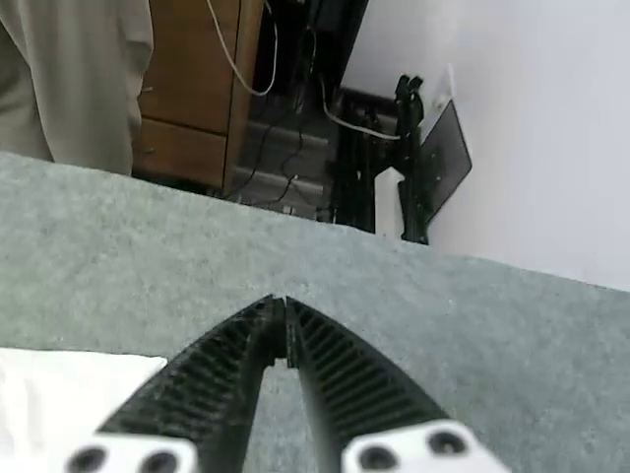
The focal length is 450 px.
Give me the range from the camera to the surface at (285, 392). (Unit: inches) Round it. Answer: around 13 in
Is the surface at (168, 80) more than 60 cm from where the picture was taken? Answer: yep
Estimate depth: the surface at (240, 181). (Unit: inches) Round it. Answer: around 50 in
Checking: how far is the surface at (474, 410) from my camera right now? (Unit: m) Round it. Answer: around 0.33 m
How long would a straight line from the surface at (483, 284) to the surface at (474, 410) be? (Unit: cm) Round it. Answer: around 11 cm
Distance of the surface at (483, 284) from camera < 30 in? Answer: yep
